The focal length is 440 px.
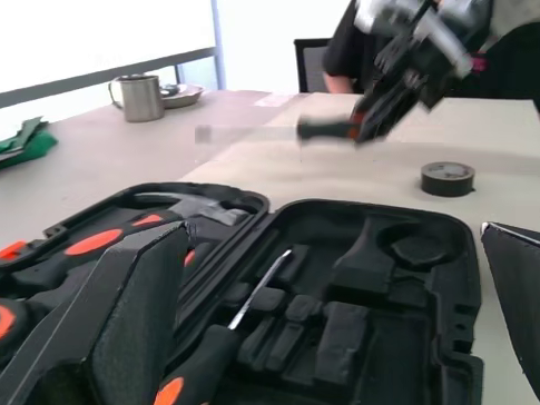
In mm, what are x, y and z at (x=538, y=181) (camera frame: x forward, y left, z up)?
(404, -258, 20)

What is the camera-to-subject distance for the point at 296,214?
327 mm

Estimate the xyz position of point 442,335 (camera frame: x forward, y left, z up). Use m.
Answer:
(0.195, -0.079, -0.061)

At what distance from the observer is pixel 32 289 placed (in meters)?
0.26

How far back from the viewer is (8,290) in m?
0.26

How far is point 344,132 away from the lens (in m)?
0.39

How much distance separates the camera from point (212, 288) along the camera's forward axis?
0.781 ft

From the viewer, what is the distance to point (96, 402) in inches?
2.44

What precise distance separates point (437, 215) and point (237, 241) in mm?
136

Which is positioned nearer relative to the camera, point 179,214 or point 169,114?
point 179,214

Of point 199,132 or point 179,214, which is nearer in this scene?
point 179,214

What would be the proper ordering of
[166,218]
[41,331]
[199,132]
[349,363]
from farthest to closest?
[199,132]
[166,218]
[349,363]
[41,331]

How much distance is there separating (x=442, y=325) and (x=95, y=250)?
21.1 cm

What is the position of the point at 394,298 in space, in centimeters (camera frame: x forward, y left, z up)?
(24.0, -6.9, -5.4)

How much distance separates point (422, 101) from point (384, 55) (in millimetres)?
48

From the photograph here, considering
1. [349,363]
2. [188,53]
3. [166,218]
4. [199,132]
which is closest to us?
[349,363]

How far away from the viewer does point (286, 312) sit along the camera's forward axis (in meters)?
0.22

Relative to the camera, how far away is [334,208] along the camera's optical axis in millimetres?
325

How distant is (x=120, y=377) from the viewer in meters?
0.07

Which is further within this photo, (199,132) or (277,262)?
(199,132)

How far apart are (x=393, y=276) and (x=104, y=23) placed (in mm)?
1034

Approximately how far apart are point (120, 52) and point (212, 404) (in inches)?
42.46
